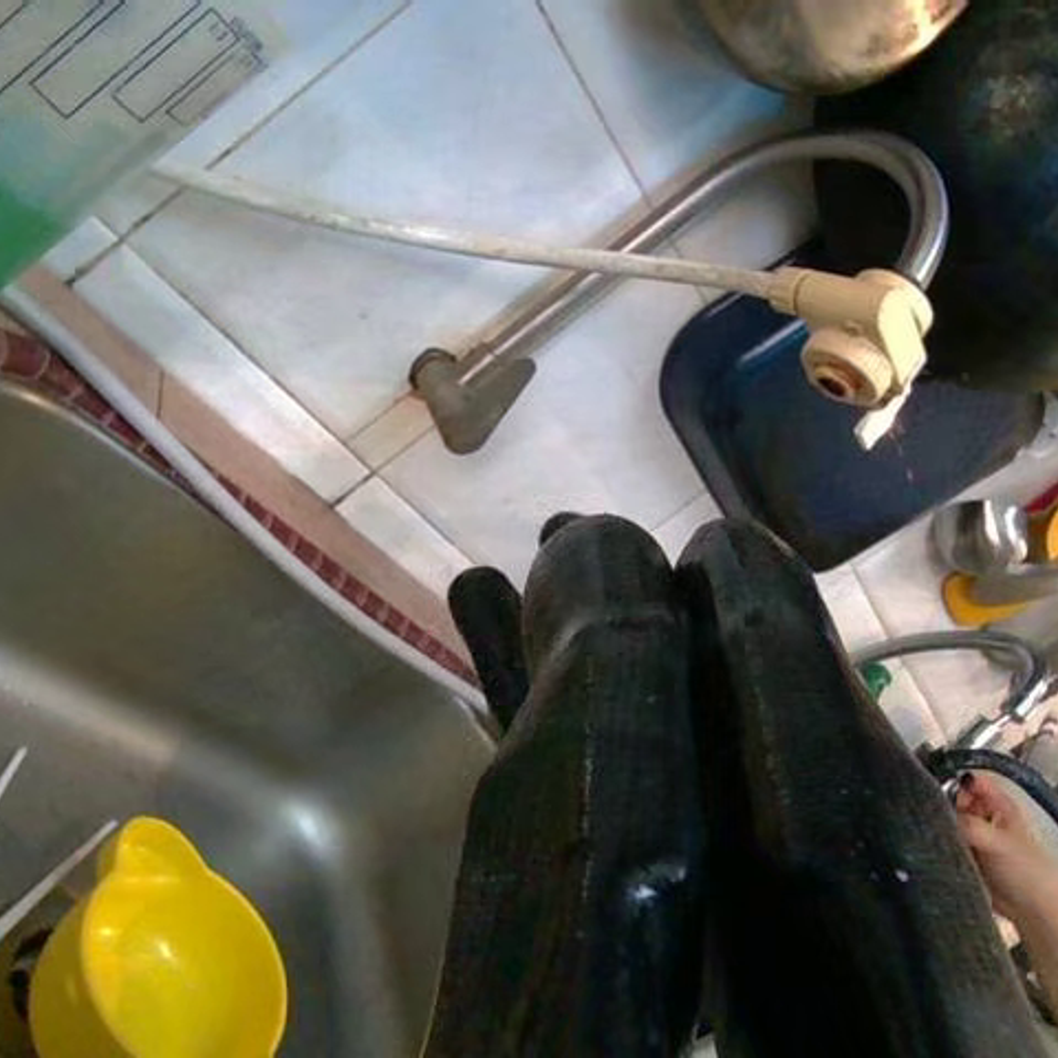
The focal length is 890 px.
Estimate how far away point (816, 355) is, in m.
0.397
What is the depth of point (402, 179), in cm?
46.1
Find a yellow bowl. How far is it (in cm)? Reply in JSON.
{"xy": [166, 968], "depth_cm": 38.2}
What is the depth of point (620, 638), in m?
0.071
